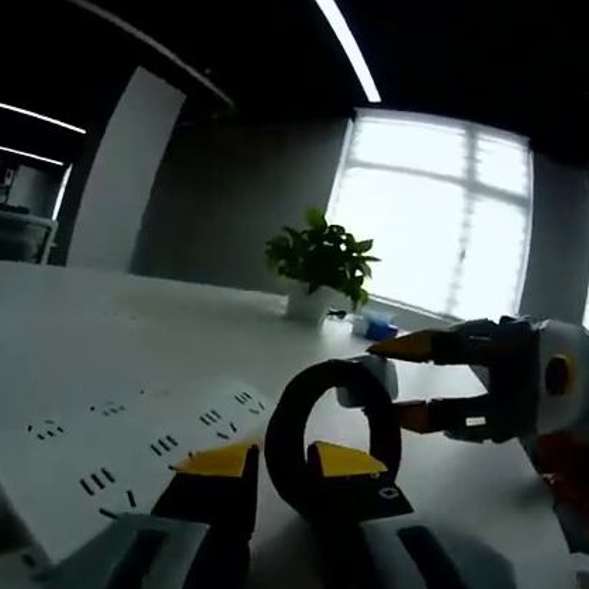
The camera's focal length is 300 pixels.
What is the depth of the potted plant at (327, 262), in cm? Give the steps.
Actual span ≈ 29.8 cm
Edge pixels: (288, 278), (372, 245)
Span in the image = √((372 − 288)² + (278 − 245)²) = 90 px
Distance = focal length × actual span / span in the image = 300 × 29.8 / 90 = 99.3 cm
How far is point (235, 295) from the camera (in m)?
1.15
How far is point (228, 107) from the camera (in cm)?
268.2
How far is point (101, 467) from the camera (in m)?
0.10
